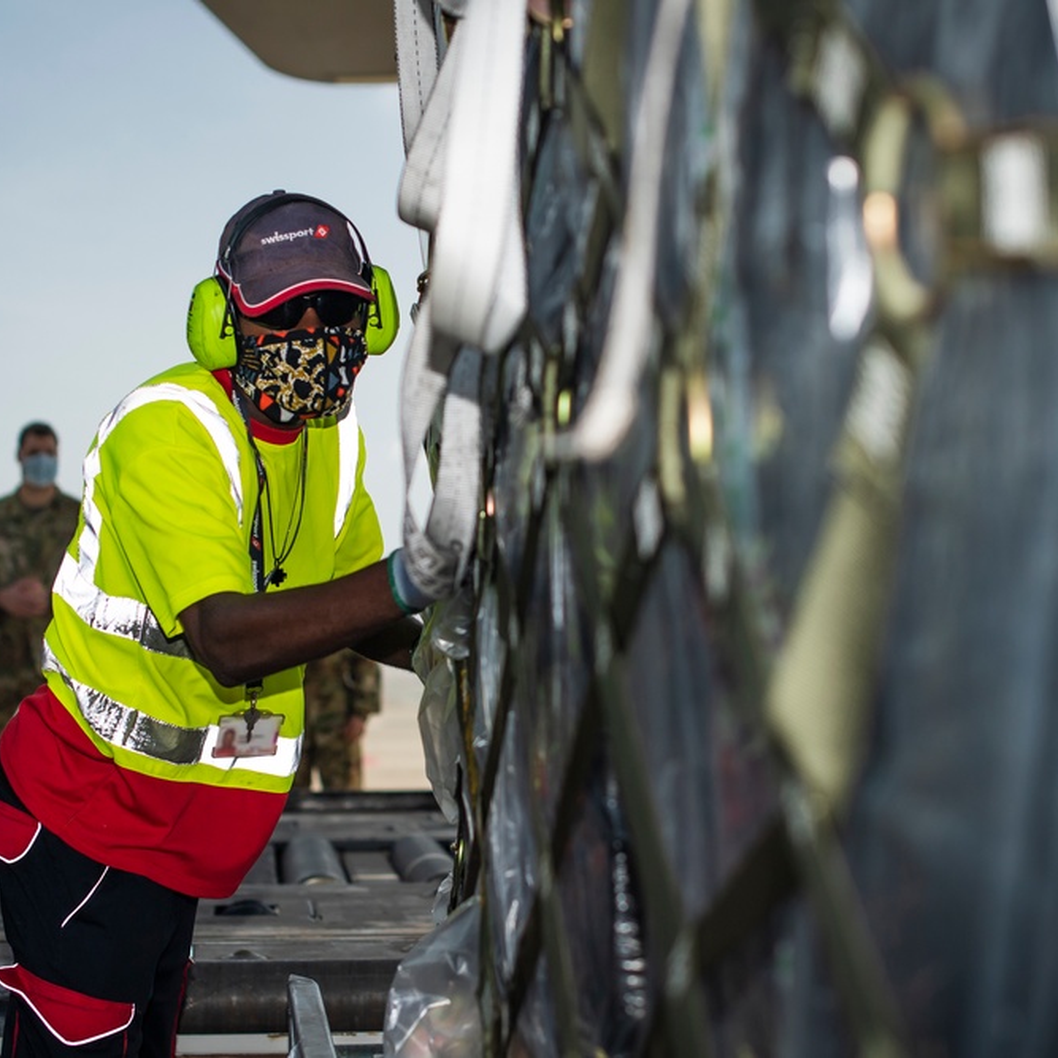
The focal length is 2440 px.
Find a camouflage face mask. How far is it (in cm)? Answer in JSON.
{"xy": [300, 371], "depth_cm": 294.2}
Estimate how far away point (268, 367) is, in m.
2.944
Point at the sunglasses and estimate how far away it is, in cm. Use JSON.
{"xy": [319, 303], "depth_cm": 291.8}
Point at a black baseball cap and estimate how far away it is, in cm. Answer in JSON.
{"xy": [289, 253], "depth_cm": 292.0}
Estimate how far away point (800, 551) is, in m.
1.681
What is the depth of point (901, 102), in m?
1.643
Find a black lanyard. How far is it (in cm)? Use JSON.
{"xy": [267, 505], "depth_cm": 302.8}
